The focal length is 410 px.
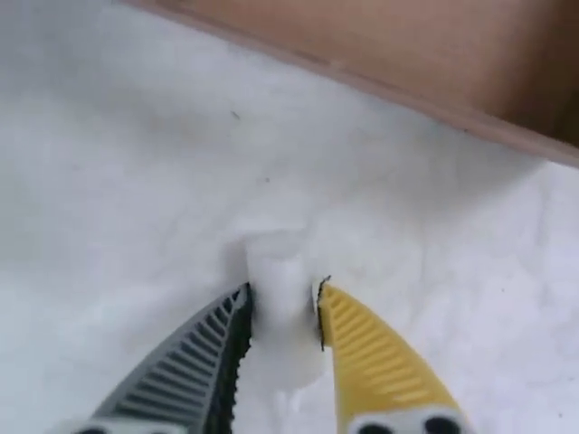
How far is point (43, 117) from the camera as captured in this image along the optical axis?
122 millimetres

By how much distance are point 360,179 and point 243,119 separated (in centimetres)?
4.3

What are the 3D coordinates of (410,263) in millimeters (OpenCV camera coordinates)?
(43, 17, 147)

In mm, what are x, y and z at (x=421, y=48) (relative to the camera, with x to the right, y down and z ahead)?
(39, -51, 124)

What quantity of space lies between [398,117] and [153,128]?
0.251 ft

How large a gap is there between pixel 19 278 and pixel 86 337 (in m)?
0.030

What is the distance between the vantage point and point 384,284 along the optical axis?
0.491 ft

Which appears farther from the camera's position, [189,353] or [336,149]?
[336,149]

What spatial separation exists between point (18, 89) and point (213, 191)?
0.063m

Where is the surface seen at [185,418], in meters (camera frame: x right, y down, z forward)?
(-0.021, 0.039, 0.080)

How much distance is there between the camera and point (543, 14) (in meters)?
0.122

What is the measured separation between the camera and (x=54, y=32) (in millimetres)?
115

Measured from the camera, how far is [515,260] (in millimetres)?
148

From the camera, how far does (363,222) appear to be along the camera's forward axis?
141mm

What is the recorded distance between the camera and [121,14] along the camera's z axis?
0.115 metres

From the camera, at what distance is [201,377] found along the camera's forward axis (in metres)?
0.091

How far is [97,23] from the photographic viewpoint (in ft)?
0.377

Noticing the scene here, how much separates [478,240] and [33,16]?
0.155 m

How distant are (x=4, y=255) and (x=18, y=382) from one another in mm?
51
